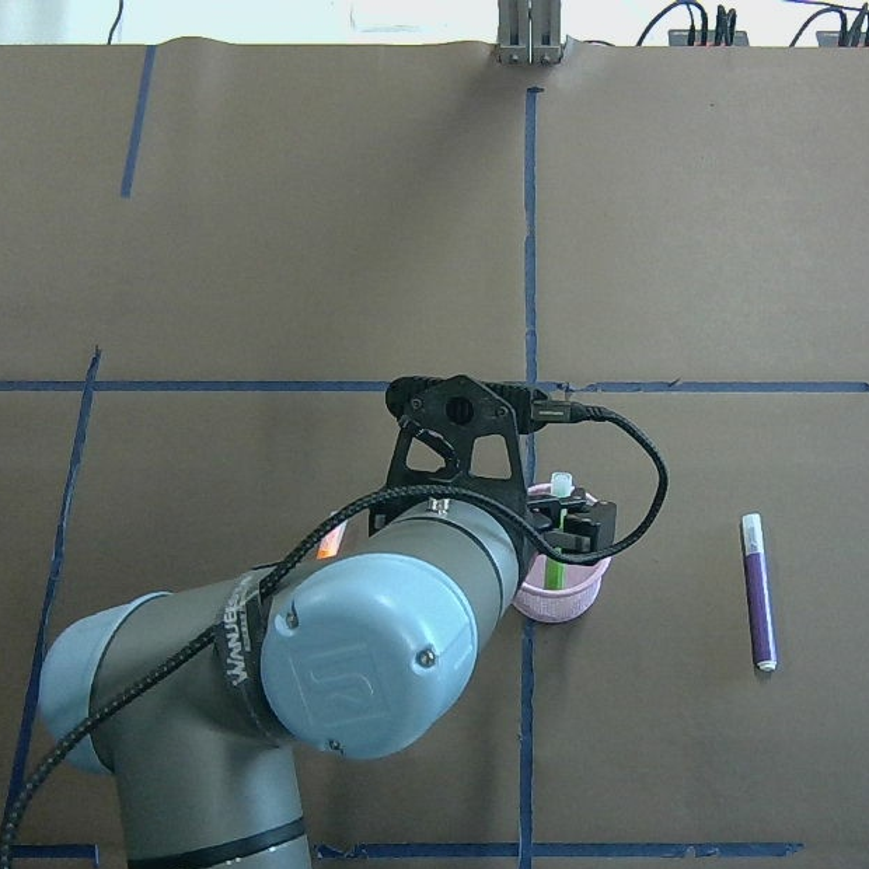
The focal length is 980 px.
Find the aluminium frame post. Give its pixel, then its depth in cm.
(529, 32), 99.2 cm
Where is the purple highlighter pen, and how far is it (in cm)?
(753, 526), 85.2 cm
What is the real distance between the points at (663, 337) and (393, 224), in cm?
28.9
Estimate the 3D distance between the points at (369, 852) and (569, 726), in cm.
18.3
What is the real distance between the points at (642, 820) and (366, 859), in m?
0.216
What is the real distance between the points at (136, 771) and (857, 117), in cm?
93.0
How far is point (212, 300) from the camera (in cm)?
93.0
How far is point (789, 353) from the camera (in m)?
0.911
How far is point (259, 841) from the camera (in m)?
0.422
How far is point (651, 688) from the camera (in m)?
0.800
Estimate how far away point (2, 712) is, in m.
0.790
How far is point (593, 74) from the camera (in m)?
1.023
